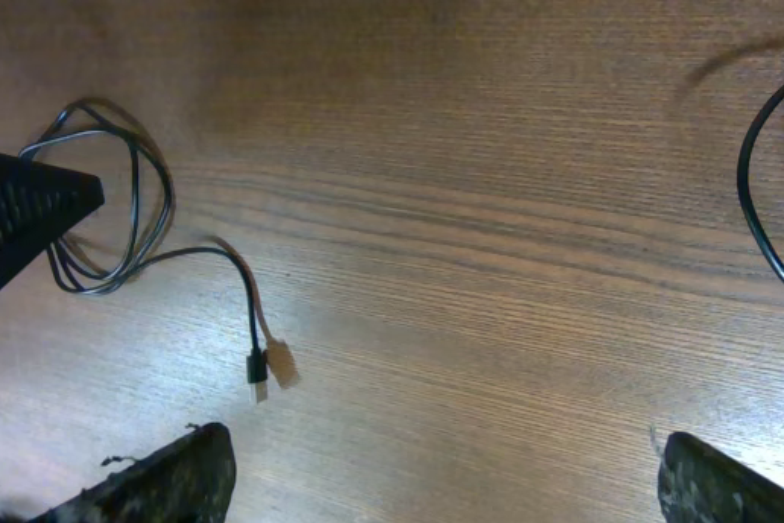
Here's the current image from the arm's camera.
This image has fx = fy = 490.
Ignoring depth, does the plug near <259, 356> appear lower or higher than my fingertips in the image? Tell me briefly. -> In the image, the plug near <259, 356> appears higher than the fingertips.
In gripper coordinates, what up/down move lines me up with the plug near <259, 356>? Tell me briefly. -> You'd move 4.1 inches down.
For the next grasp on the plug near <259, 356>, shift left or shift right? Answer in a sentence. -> Horizontally, the plug near <259, 356> is offset from the gripper to the left.
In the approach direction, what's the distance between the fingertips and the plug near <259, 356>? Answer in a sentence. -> In the pointing direction, the distance still to close between the jaws and the plug near <259, 356> is 7.3 inches.
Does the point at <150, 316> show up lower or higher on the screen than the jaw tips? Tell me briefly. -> In the camera image, the point at <150, 316> appears higher than the jaw tips.
